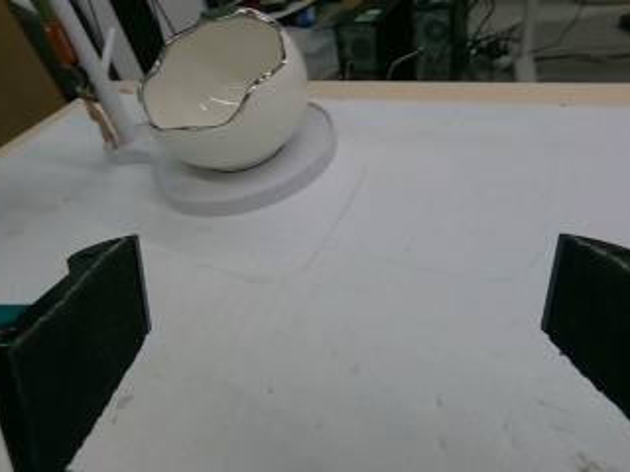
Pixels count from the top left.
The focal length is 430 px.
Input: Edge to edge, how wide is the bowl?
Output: 124 mm
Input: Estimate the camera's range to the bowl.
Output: 389 mm
